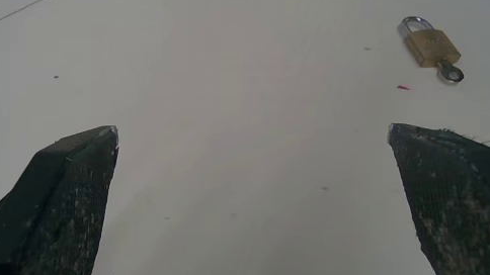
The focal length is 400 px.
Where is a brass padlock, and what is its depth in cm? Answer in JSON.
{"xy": [428, 43], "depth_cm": 23.4}
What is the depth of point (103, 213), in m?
0.093
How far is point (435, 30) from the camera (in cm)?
24.0
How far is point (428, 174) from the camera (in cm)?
8.2
